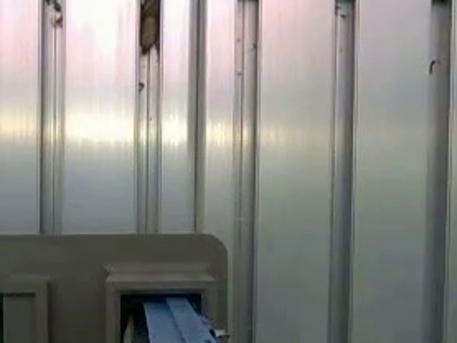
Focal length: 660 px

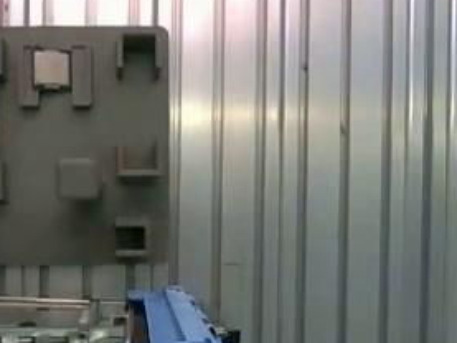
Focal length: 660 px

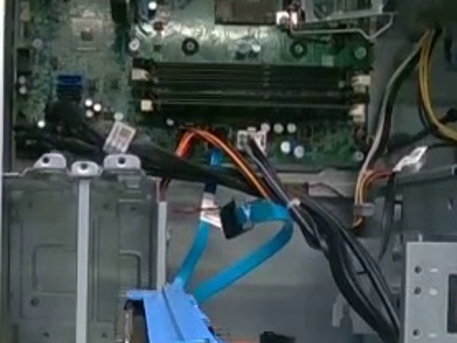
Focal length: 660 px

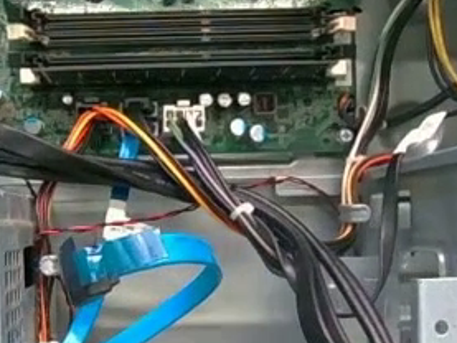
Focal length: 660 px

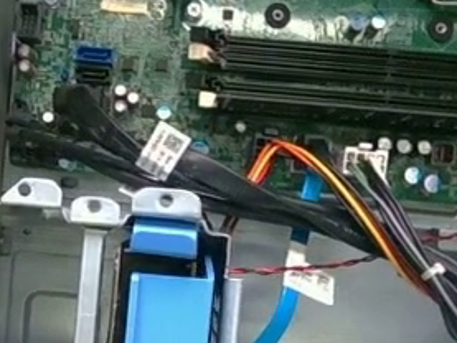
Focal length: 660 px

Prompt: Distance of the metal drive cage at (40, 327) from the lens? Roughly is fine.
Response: Around 31 cm.

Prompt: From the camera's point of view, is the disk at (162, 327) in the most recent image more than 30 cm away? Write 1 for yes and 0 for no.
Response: 0

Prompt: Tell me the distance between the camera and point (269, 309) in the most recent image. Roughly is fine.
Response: Around 32 cm.

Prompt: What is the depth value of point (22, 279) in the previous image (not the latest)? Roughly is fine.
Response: Around 22 cm.

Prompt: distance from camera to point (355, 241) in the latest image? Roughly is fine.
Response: Around 26 cm.

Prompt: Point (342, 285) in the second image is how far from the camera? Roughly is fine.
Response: Around 63 cm.

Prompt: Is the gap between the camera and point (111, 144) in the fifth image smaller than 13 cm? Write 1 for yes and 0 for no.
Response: 0

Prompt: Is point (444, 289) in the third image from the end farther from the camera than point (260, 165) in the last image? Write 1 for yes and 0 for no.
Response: 1

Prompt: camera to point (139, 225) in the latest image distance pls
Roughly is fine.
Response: Around 16 cm.

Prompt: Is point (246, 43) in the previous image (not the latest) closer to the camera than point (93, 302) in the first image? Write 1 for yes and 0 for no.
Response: 0

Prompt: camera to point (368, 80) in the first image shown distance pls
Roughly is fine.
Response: Around 28 cm.

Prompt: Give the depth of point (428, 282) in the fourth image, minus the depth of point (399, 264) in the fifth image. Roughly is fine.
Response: -8 cm.

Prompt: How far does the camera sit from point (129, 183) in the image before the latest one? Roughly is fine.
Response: Around 26 cm.

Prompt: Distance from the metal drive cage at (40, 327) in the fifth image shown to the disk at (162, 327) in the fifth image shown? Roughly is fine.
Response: Around 17 cm.

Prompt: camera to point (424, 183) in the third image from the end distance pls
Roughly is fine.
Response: Around 39 cm.

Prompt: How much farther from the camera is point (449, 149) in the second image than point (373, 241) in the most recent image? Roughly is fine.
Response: 39 cm.

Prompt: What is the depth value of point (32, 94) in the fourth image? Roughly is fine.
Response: Around 31 cm.

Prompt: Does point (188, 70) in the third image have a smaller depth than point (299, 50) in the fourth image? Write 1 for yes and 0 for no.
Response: 0

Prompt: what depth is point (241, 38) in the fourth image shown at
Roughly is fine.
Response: Around 32 cm.

